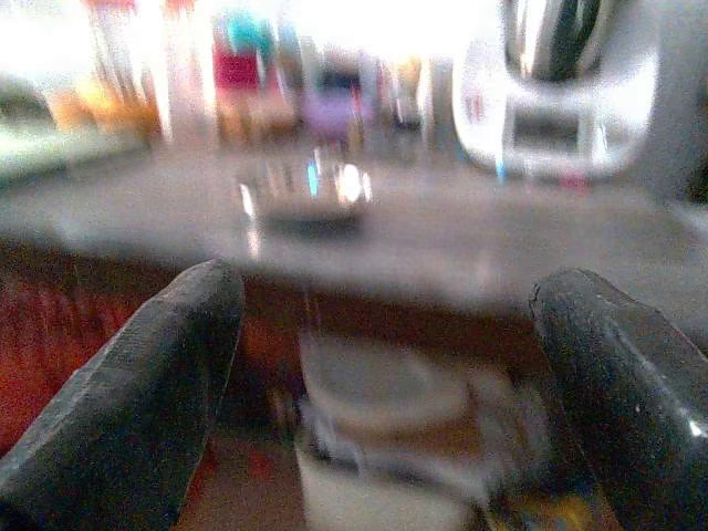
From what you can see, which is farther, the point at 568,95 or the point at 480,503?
the point at 480,503

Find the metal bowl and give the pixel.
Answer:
[304, 199]

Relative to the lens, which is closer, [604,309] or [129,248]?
[604,309]

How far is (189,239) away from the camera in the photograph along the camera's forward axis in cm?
37.3

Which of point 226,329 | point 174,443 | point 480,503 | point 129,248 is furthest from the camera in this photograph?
point 480,503

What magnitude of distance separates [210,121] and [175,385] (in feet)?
2.246

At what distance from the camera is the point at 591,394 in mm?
77

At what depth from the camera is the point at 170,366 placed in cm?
6.6

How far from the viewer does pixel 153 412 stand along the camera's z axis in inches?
2.45

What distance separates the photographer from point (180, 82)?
0.648m

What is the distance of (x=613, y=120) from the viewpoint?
25.34 inches

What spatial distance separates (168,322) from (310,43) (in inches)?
37.92

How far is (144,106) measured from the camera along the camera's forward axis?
76.9 centimetres

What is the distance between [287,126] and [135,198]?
40.7 cm

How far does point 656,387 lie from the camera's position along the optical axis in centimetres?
6.1

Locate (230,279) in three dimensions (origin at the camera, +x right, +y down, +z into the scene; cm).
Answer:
(-2.6, 0.4, 9.4)

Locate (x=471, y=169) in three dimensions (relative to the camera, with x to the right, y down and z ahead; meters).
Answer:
(0.169, -0.128, 0.644)

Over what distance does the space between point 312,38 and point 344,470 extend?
0.839 metres
